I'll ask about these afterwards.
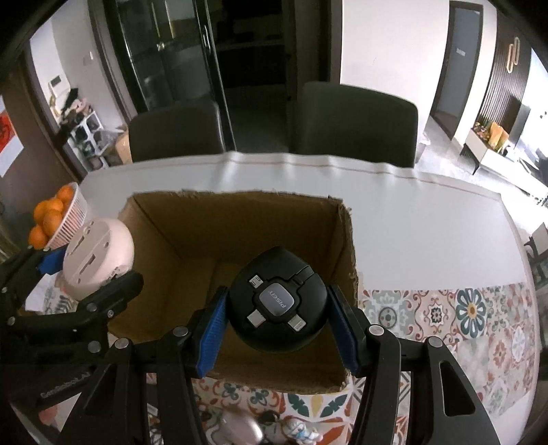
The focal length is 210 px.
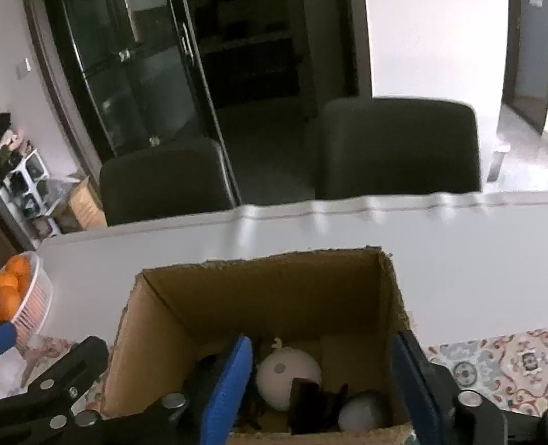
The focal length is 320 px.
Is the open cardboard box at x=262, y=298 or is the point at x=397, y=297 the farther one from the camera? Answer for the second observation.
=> the open cardboard box at x=262, y=298
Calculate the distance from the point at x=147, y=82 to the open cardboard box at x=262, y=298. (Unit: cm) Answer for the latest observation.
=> 148 centimetres
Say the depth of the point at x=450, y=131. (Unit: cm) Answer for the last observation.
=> 60 centimetres
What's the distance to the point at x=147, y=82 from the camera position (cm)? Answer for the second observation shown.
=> 139 centimetres
